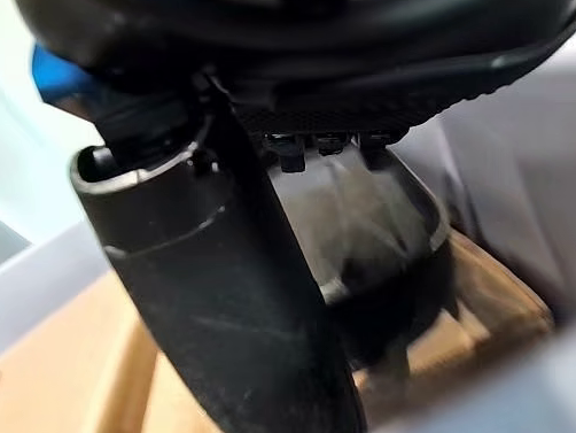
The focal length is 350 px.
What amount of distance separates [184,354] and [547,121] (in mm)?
166

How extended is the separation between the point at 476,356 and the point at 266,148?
0.110m

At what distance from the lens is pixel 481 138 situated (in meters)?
0.175

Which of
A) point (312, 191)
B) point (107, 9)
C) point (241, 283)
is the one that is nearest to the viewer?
point (107, 9)

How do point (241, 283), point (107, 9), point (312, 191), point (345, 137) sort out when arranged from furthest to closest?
point (312, 191) > point (345, 137) > point (241, 283) > point (107, 9)

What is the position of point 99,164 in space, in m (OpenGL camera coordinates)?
(-0.034, 0.009, -0.064)

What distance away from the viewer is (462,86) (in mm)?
59

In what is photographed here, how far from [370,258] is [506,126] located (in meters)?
0.101

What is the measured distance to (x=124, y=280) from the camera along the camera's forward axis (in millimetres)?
68

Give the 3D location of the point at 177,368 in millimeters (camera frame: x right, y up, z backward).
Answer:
(-24, -33, -76)

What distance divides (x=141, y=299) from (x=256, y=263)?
2.4 centimetres

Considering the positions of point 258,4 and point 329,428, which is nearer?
point 258,4

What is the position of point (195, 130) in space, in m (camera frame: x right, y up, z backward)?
(-0.016, 0.015, -0.061)

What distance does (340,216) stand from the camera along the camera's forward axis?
0.459ft

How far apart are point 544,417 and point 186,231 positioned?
96mm

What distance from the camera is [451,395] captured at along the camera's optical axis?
95 millimetres

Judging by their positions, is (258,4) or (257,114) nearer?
(258,4)

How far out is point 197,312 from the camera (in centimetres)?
6.9

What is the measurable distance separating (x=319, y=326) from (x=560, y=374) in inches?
2.54

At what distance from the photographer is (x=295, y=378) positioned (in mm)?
77

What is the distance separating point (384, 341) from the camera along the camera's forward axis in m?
0.117

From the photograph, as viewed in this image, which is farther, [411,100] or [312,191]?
[312,191]

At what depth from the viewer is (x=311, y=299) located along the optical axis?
0.255 ft
